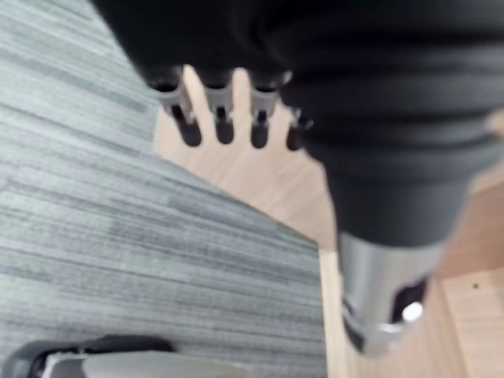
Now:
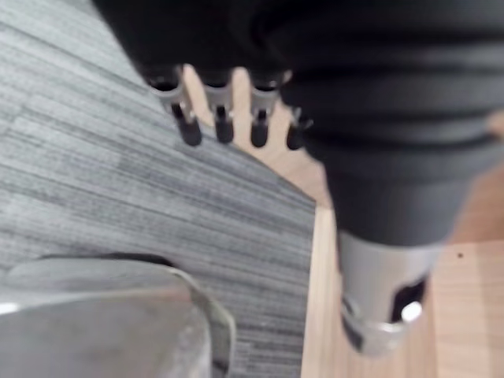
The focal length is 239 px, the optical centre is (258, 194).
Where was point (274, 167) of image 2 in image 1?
[272, 214]
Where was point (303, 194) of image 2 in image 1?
[304, 238]
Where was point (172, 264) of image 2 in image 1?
[171, 338]
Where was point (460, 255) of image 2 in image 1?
[475, 286]
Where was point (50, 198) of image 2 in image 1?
[35, 274]
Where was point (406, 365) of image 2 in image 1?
out of view
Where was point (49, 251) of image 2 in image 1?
[33, 337]
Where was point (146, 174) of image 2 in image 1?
[139, 236]
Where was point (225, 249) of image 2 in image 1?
[229, 309]
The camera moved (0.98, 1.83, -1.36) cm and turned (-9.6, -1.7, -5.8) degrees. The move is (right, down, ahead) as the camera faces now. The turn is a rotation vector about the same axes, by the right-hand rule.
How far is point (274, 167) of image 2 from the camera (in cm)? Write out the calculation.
Same point in image 1: (272, 214)
Lens distortion: small
Without the rotation = (272, 214) rotated by (9.6, 1.7, 5.8) degrees = (279, 176)
Disparity in y = 176 - 167 = 9 px, too small to triangulate
Depth ≈ 49.8 cm
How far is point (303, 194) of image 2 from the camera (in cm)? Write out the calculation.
Same point in image 1: (304, 238)
Lens distortion: small
Without the rotation = (304, 238) rotated by (9.6, 1.7, 5.8) degrees = (308, 202)
Disparity in y = 202 - 194 = 8 px, too small to triangulate
Depth ≈ 59.6 cm
